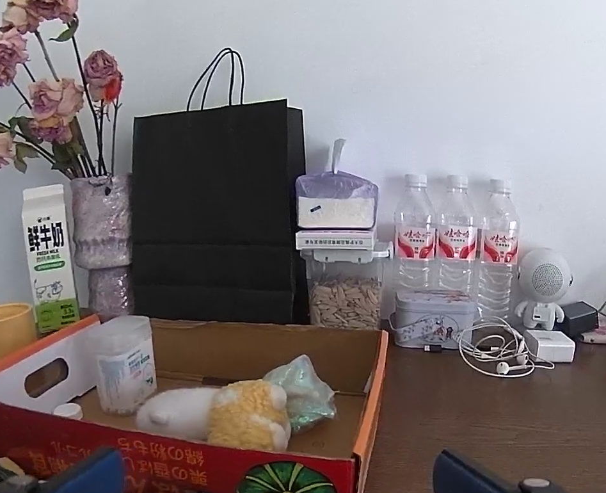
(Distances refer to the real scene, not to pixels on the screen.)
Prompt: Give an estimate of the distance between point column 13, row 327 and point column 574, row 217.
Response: 81.7 centimetres

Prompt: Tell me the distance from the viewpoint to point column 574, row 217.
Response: 66.8 centimetres

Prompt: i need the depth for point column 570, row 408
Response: 41.9 centimetres

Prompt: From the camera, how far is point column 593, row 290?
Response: 67.4 centimetres

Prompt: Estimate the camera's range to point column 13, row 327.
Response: 50.3 centimetres

